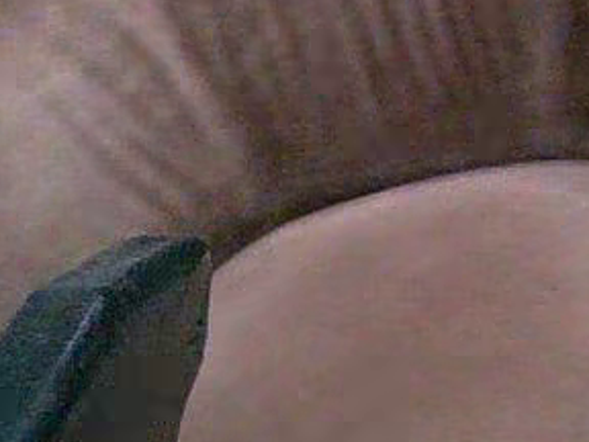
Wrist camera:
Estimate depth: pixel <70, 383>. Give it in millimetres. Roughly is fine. 72
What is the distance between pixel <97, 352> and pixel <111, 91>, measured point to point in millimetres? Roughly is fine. 687
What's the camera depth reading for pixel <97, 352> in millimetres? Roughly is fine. 75
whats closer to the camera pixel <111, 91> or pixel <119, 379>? pixel <119, 379>
